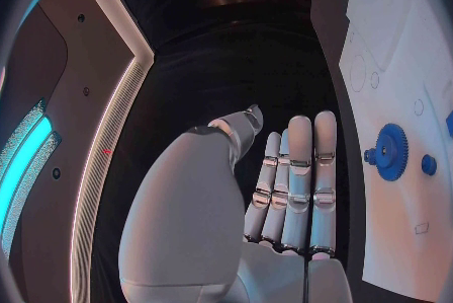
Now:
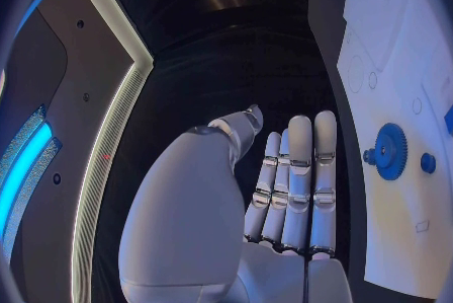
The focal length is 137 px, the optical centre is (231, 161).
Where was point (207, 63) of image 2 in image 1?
[208, 59]
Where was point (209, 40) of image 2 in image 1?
[211, 35]
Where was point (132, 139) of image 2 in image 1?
[133, 134]
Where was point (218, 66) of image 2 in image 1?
[220, 62]
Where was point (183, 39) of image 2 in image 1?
[184, 34]
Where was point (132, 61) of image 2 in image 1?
[133, 55]
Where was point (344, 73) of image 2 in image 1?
[346, 72]
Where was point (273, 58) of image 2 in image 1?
[275, 55]
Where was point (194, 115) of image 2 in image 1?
[195, 110]
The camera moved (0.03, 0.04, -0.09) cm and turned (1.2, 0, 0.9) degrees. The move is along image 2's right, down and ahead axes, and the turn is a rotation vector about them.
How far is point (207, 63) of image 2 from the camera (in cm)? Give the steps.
In image 1: (208, 59)
Lens distortion: too large to triangulate
Depth ≈ 102.7 cm
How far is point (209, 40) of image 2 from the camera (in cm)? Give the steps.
In image 1: (211, 35)
Lens distortion: too large to triangulate
Depth ≈ 115.1 cm
